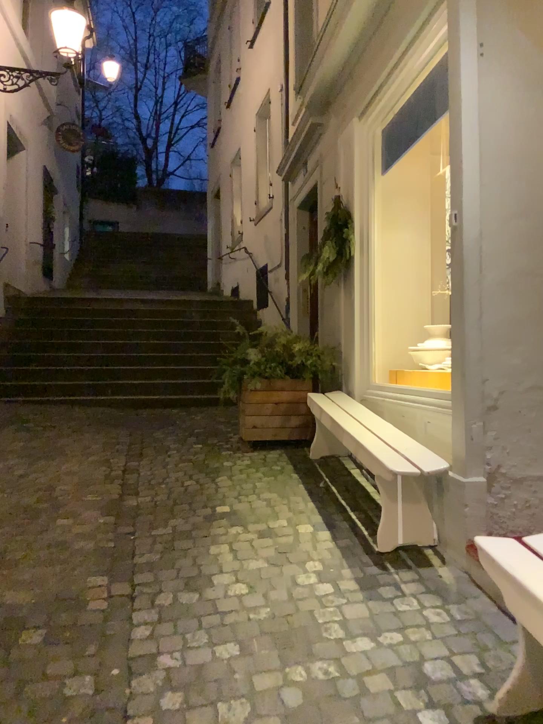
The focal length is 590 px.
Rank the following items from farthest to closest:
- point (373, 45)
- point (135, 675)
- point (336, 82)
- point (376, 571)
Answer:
1. point (336, 82)
2. point (373, 45)
3. point (376, 571)
4. point (135, 675)

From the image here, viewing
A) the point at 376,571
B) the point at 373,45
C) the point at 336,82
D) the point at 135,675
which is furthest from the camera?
the point at 336,82

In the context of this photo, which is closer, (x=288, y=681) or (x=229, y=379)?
(x=288, y=681)

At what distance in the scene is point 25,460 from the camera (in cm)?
428

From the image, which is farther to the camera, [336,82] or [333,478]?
[336,82]

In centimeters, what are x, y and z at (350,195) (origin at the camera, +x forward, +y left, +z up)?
(433, -59, 116)

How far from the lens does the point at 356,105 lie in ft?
13.7

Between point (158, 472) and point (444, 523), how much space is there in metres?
2.08

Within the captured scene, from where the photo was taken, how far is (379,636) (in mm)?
2057

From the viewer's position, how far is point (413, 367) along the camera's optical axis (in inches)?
167

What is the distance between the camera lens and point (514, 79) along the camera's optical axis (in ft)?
8.73

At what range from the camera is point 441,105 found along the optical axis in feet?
10.9

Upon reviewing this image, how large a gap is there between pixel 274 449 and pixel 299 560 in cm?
182

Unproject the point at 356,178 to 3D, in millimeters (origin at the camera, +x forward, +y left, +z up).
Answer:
(4266, -617, 1263)

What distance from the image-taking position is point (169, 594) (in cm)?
243

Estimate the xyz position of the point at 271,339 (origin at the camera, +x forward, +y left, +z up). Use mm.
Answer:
(4688, -9, 116)

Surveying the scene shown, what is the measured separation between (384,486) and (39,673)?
5.20ft

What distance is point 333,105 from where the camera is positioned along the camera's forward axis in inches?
179

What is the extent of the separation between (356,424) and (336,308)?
138cm

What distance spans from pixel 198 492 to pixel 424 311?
207cm

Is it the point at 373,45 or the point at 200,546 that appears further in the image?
the point at 373,45

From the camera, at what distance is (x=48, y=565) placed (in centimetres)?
267

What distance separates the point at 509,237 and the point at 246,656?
2.00 meters
